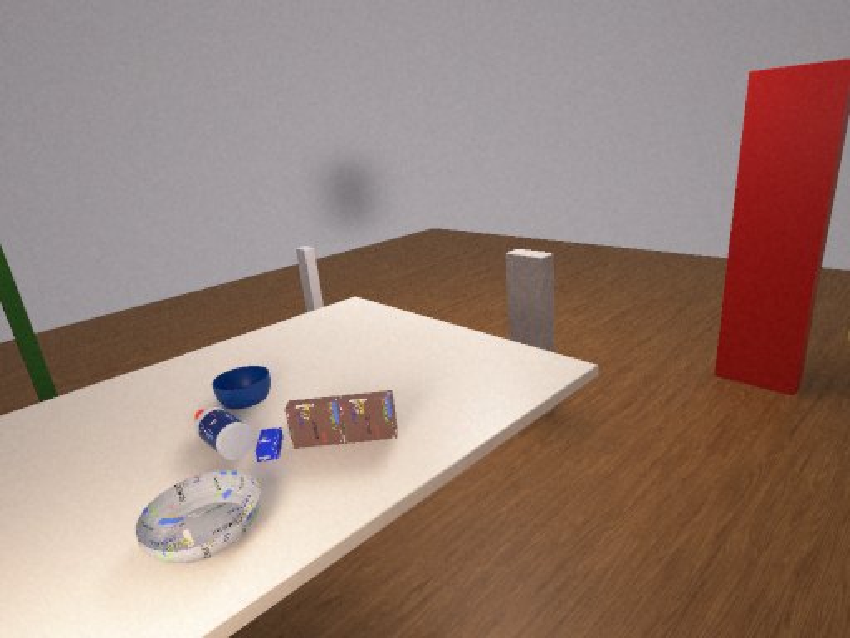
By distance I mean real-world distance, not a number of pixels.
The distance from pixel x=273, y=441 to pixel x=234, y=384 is 12.5 in.
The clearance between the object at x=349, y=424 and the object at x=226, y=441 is 2.7 in.
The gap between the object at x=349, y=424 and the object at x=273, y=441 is 0.9 in.
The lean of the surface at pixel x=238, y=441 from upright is 0°.
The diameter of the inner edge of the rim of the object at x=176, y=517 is 6.7 in.
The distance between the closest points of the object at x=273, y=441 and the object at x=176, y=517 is 3.5 in.
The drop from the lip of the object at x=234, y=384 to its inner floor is 1.9 in.
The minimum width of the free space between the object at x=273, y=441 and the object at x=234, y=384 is 5.8 in.
